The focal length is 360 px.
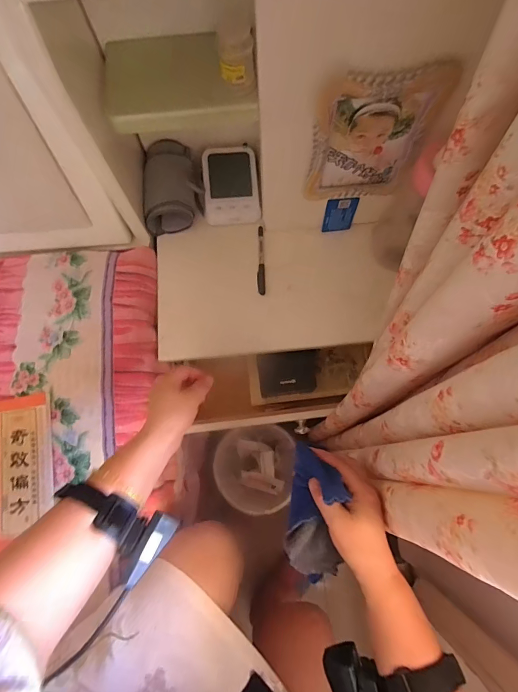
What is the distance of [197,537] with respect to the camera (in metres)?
0.507

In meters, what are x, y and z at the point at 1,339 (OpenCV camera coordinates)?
(-0.425, -0.011, 0.593)

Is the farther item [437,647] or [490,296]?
[437,647]

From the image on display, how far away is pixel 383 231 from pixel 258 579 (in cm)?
83.8

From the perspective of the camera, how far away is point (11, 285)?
0.615 metres

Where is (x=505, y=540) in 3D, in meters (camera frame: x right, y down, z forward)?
(0.123, 0.097, 0.179)

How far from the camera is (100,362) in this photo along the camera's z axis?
0.575m

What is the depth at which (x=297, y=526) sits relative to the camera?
372 mm

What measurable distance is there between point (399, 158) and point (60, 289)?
0.564m

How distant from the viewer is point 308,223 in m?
0.650

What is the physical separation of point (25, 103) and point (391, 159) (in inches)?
18.73

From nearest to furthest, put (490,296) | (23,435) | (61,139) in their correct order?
(490,296) → (61,139) → (23,435)

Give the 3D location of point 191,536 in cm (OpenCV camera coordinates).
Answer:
(-9.5, 26.9, 50.7)

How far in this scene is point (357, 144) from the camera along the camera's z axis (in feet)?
1.527

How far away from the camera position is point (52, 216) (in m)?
0.569

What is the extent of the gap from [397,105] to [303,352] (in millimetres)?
398

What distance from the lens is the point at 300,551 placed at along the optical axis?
37.0 cm

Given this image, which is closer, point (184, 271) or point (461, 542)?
point (461, 542)

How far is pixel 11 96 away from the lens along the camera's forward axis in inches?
17.05

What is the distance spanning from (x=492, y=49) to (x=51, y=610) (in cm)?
50.6

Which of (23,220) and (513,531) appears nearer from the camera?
(513,531)

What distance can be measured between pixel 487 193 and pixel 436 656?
1.186 feet

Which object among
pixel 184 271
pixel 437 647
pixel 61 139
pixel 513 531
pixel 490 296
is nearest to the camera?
pixel 513 531
